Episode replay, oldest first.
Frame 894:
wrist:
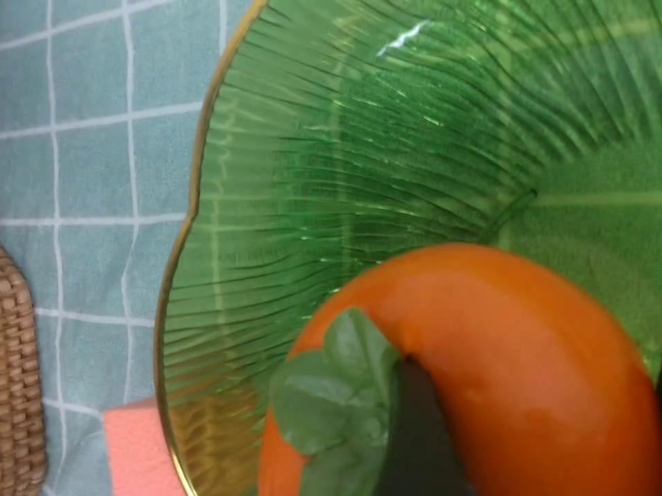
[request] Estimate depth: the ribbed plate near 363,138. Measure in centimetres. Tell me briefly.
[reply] 17.7cm from the camera.
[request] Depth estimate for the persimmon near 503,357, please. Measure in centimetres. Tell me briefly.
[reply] I'd estimate 10.0cm.
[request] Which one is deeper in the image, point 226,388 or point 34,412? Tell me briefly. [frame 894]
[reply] That would be point 34,412.
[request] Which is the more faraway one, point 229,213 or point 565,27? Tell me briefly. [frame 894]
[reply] point 229,213
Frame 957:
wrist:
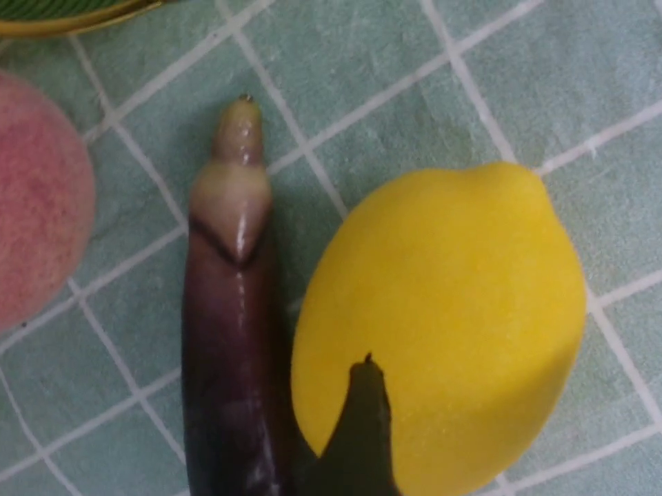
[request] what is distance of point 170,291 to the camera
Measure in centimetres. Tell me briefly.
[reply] Estimated at 20.6cm.
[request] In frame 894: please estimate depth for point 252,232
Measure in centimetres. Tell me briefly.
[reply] The camera is 18.2cm from point 252,232.
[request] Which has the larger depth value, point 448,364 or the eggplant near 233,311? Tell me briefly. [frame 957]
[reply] That would be the eggplant near 233,311.
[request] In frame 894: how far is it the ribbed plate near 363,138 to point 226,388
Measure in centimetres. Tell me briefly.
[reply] I'd say 8.4cm.
